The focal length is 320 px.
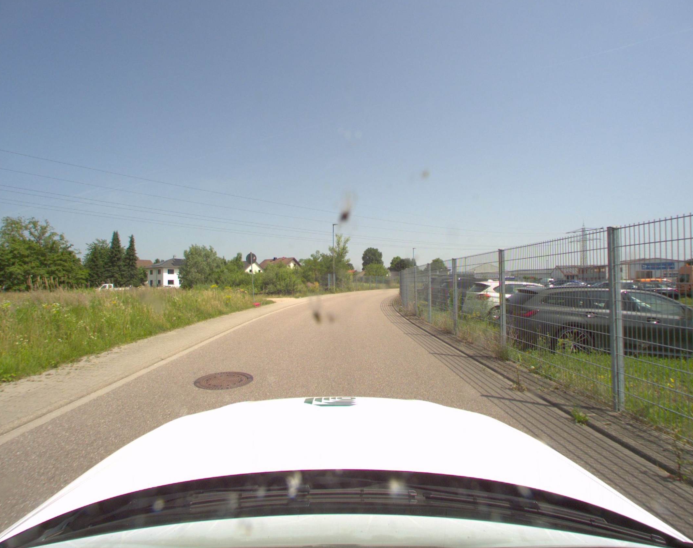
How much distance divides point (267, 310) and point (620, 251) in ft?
43.3

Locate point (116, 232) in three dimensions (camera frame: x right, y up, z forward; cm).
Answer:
(-5030, 895, 6597)

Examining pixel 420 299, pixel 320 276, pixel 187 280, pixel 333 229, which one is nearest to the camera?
pixel 420 299

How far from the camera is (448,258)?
910 cm

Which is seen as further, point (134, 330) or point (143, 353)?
point (134, 330)

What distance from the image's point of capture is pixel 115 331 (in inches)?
265

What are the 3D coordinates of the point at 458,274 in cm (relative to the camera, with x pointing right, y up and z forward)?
(293, -3, 855)

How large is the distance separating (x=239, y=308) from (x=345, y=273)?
22661mm

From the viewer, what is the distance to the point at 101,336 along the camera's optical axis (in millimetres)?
6497

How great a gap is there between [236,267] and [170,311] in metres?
67.0

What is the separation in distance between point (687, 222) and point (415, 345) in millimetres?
5134

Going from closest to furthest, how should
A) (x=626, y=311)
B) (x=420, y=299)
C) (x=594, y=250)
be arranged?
(x=626, y=311)
(x=594, y=250)
(x=420, y=299)

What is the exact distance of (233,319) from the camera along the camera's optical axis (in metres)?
11.2

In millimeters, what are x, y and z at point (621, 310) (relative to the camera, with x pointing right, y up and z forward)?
(3069, -400, 3758)

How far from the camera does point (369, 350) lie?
6.82 metres

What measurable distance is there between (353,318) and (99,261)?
73325 millimetres

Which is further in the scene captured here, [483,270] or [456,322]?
[456,322]

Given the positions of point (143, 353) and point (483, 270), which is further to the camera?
point (483, 270)

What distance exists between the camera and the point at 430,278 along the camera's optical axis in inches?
443

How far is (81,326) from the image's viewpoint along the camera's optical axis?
249 inches

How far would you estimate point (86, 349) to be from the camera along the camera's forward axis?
226 inches

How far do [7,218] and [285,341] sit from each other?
3081 inches

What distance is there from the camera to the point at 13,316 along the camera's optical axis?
5.43 m
